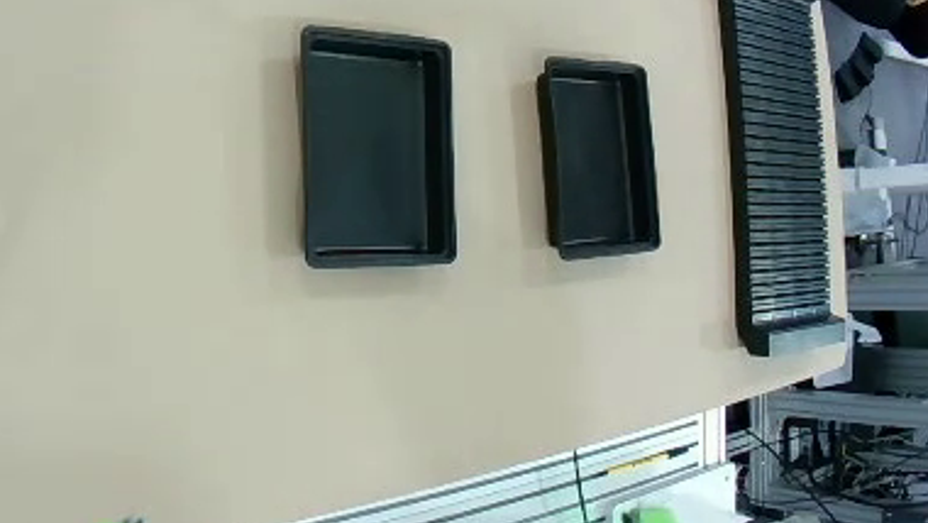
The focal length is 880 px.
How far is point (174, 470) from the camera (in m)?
0.64
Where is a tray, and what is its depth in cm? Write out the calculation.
Position in the image: (372, 89)
Opposite edges: (304, 148), (450, 144)
Apparent span = sqrt((450 - 304)^2 + (148 - 144)^2) = 146 px
Actual span ≈ 12.6 cm
Distance from the camera = focal length * actual span / apparent span = 880 * 12.6 / 146 = 75.9 cm
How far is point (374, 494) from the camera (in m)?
0.73
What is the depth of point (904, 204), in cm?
311.9
